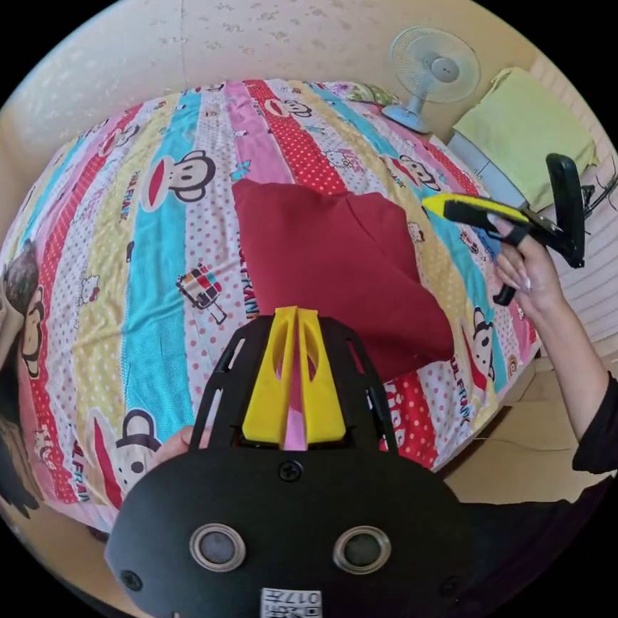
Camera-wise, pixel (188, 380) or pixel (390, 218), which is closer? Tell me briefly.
Pixel (188, 380).
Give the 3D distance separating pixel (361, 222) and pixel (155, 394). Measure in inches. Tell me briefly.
Best guess: 17.8 in.
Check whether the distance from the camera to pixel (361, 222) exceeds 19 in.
No
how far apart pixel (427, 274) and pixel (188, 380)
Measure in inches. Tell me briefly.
Just about 21.8 in.
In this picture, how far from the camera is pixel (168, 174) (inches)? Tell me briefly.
Somewhere near 15.5 in.
